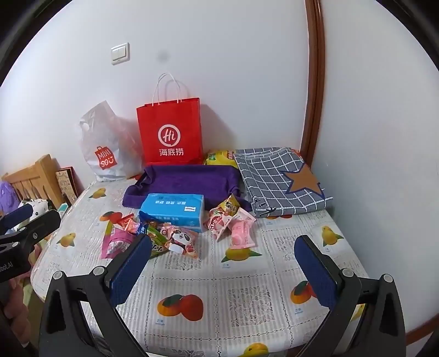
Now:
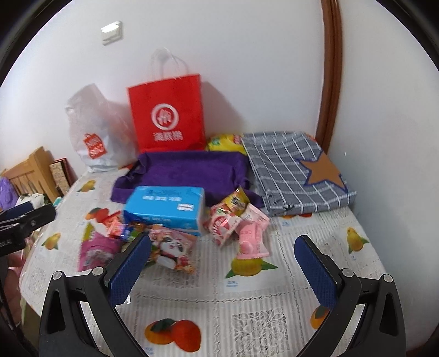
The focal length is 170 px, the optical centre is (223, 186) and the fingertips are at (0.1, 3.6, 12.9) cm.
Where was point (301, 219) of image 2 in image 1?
[282, 219]
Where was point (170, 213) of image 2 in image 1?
[178, 213]
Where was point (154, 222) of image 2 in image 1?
[164, 221]
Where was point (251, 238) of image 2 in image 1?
[240, 232]
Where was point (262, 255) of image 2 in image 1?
[249, 246]
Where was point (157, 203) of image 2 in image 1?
[167, 206]
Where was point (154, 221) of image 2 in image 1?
[165, 220]
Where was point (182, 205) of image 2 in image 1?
[187, 207]
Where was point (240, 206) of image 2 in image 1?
[232, 209]
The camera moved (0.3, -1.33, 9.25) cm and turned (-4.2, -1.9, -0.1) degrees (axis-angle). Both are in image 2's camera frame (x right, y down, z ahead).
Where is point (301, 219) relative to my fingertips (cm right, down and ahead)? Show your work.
Match in image 1: (282, 219)
Lens distortion: too large to triangulate
Estimated depth ≈ 33.3 cm
Right of the camera ≈ 16.8 cm
Down from the camera ≈ 7.0 cm
Offset = (right, down, depth) − fingertips = (16.8, 7.0, 33.3) − (0.1, 3.6, 12.9) = (16.7, 3.4, 20.4) cm
Would closing now pinch that exact spot? no
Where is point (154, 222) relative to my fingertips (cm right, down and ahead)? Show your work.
Match in image 1: (164, 221)
Lens distortion: too large to triangulate
Estimated depth ≈ 28.6 cm
Right of the camera ≈ -12.6 cm
Down from the camera ≈ 6.5 cm
Offset = (right, down, depth) − fingertips = (-12.6, 6.5, 28.6) − (0.1, 3.6, 12.9) = (-12.7, 2.9, 15.7) cm
Would closing now pinch that exact spot? no
